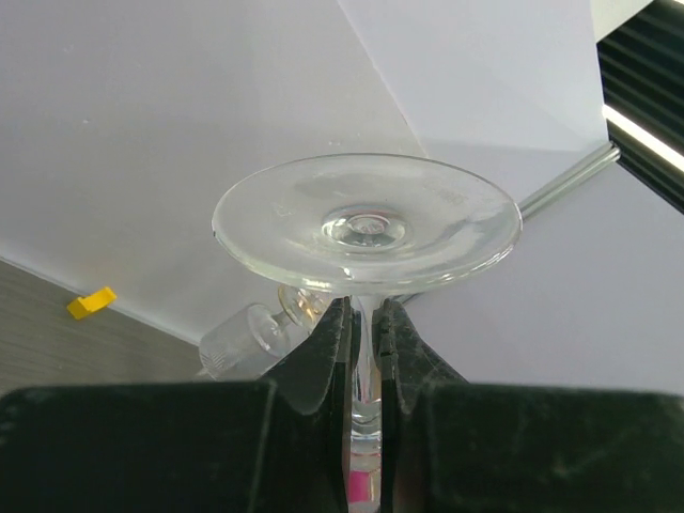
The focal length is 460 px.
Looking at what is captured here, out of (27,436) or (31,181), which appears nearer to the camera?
(27,436)

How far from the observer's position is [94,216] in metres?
0.695

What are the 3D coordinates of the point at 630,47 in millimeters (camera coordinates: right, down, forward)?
(1943, -1409, 2962)

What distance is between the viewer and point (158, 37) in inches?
22.27

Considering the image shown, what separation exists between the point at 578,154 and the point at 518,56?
34.9 cm

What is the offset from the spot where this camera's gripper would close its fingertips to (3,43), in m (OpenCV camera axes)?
(-0.371, -0.249, 0.371)

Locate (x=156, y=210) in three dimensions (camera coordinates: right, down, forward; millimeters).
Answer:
(-282, -71, 725)

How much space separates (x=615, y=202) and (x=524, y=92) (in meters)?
0.330

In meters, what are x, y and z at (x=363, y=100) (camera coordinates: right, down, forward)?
(0.036, -0.243, 0.720)

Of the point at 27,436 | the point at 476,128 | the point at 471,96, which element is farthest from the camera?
the point at 476,128

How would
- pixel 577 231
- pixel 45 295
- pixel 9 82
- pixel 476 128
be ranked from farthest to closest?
pixel 577 231
pixel 476 128
pixel 45 295
pixel 9 82

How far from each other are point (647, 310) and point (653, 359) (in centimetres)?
9.4

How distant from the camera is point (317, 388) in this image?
8.0cm

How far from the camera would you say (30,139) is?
0.594 meters

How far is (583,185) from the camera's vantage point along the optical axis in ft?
3.274

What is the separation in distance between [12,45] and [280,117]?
0.317 m

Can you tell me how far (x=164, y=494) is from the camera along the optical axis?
0.099ft

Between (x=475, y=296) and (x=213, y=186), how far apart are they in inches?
23.56

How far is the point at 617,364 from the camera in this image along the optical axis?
2.593 ft

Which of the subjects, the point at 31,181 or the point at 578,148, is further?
the point at 578,148

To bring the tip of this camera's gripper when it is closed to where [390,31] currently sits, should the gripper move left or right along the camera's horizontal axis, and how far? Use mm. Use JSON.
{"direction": "right", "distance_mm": 64}

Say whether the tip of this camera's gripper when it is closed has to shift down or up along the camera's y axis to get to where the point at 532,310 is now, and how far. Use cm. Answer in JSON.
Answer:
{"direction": "down", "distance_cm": 9.2}

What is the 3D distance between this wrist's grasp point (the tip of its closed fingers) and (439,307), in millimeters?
921

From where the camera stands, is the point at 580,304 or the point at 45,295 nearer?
the point at 45,295

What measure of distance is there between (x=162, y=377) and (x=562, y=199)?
2.912ft

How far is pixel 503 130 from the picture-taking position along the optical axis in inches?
34.16

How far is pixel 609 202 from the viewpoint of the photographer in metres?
0.943
